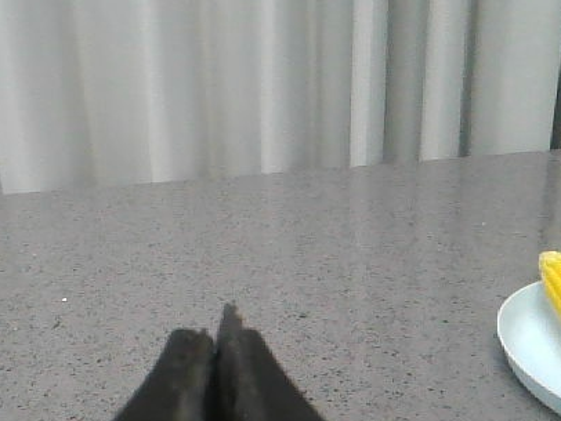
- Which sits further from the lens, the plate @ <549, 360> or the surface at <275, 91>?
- the surface at <275, 91>
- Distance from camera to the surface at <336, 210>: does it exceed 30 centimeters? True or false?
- true
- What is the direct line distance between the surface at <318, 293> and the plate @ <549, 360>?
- approximately 16.6 centimeters
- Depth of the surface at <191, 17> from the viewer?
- approximately 75.2 centimeters
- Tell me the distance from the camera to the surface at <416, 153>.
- approximately 85.4 centimeters
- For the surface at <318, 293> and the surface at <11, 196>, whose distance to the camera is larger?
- the surface at <11, 196>
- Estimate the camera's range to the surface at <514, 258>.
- approximately 57.8 centimeters
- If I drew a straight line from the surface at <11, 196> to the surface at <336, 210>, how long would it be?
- approximately 37.2 centimeters
